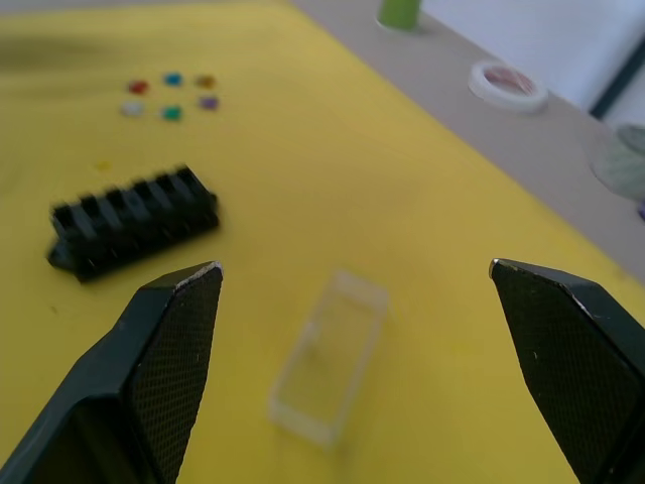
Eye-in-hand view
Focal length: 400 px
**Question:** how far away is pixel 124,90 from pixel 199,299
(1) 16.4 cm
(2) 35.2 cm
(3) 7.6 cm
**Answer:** 2

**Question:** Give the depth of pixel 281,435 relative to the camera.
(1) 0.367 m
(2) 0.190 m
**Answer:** 2

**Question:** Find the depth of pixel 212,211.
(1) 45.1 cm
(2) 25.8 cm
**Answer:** 2

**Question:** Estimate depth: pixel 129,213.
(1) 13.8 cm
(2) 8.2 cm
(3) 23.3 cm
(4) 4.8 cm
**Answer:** 3

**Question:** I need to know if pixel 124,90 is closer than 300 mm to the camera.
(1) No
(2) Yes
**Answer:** 1

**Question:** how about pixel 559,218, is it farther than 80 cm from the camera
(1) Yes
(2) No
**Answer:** 2

